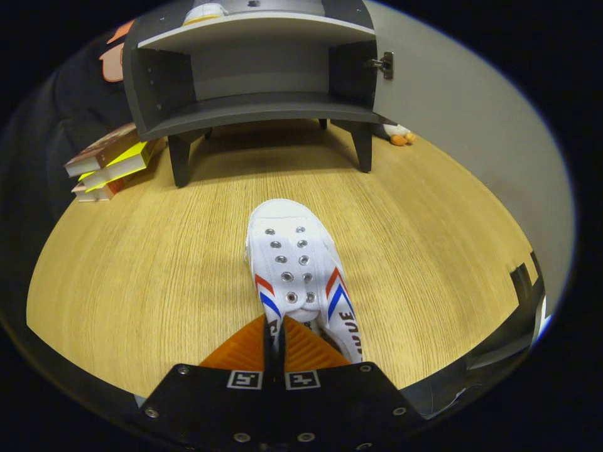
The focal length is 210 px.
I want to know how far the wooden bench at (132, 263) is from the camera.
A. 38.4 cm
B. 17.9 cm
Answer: B. 17.9 cm
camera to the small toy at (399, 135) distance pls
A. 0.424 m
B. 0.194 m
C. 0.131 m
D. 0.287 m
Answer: A. 0.424 m
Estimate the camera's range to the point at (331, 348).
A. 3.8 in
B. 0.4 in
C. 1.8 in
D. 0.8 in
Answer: A. 3.8 in
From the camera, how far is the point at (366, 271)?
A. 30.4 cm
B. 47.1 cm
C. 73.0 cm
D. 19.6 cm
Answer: D. 19.6 cm
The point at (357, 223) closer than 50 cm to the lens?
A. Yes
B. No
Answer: A. Yes
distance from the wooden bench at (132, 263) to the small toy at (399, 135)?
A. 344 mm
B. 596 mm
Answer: B. 596 mm
